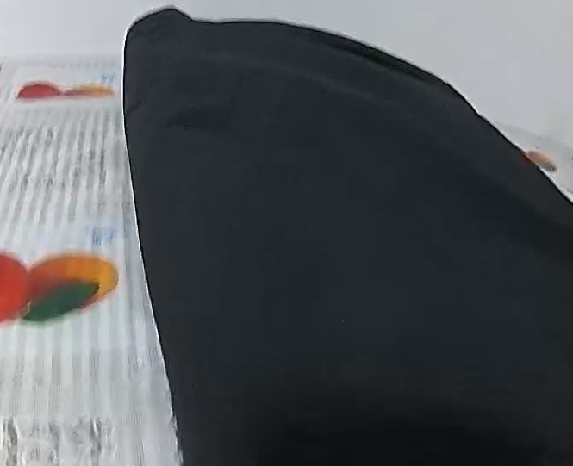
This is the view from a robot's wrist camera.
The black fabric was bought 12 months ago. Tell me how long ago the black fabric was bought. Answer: The black fabric was bought 12 months ago.
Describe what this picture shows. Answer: A large piece of black fabric covers much of the view, in front of a pale striped surface printed with red, orange and green shapes, with a plain whitish area at the top.
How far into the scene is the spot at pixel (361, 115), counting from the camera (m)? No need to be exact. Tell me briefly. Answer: The camera sees the spot at pixel (361, 115) at a depth of 0.28 m.
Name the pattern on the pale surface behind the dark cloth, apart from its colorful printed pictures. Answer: thin grey and white stripes
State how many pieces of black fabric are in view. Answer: one
